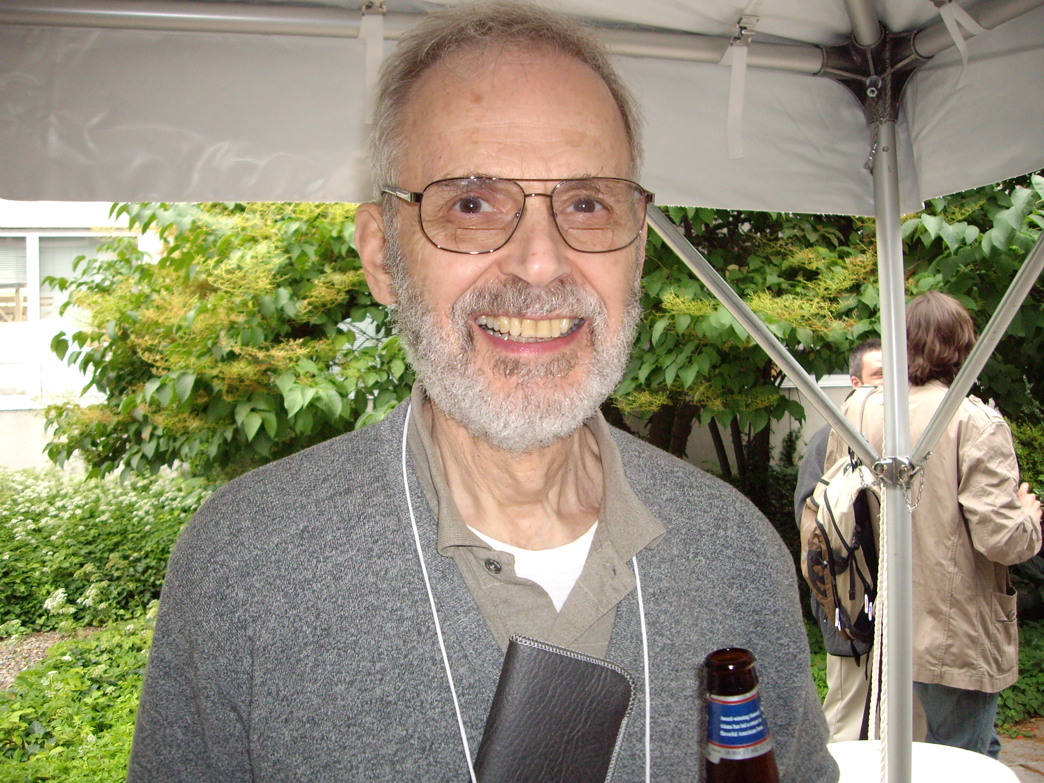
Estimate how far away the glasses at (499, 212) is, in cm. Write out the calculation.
Edge pixels: (381, 191), (643, 188)
Actual size ≈ 15.8 cm
Size in pixels = √((643 - 381)² + (191 - 188)²) = 262 px
Focal length ≈ 1150 px
Distance = focal length × actual size / size in pixels = 1150 × 15.8 / 262 = 69.4 cm
